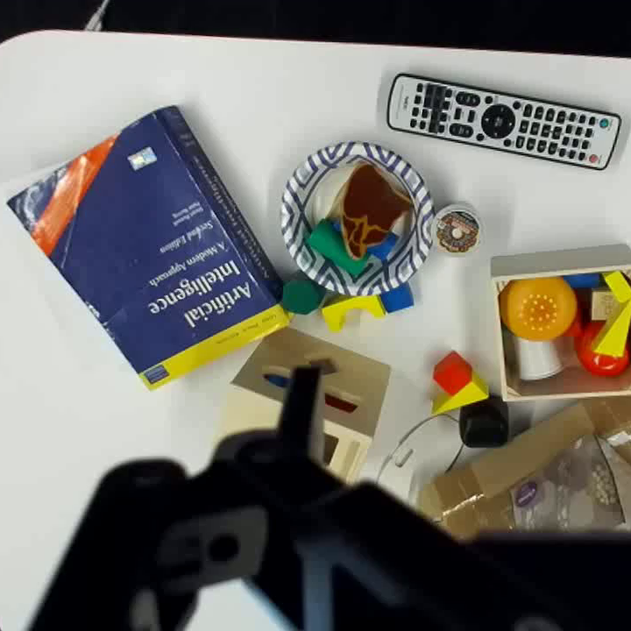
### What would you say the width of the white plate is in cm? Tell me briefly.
Probably around 15.1 cm.

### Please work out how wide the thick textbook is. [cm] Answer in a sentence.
It measures about 19.2 cm.

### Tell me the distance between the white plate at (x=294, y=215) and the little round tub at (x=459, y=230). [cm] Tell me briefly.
Approximately 16.3 cm.

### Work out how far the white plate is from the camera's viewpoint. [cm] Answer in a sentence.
It's about 63.4 cm away.

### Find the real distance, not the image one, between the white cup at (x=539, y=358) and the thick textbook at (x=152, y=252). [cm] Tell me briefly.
About 40.2 cm.

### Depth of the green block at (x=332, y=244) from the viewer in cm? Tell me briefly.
Close to 63.2 cm.

